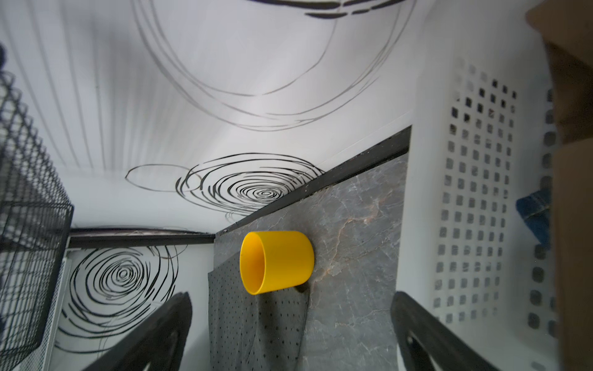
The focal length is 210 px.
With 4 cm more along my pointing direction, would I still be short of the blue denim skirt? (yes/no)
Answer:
yes
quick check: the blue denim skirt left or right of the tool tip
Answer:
right
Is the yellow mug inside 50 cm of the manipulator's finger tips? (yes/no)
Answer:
yes
